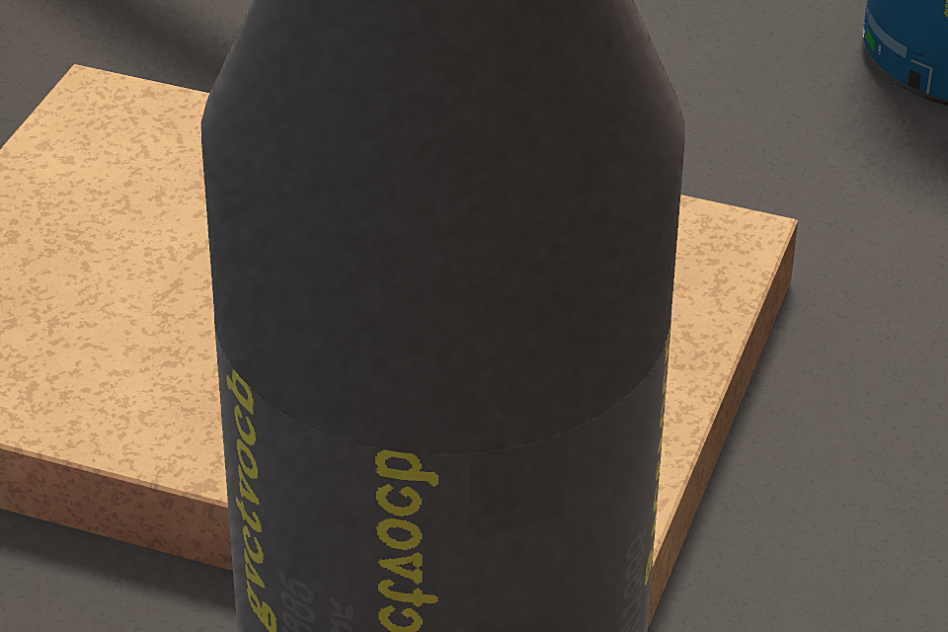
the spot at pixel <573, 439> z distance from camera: 38.7 cm
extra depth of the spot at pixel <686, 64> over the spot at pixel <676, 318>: 12.6 cm
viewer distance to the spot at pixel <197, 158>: 65.8 cm
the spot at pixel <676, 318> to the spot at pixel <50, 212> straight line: 16.5 cm
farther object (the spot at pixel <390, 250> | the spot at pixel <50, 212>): The spot at pixel <50, 212>
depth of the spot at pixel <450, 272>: 35.7 cm
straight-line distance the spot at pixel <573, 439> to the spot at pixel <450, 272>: 4.3 cm
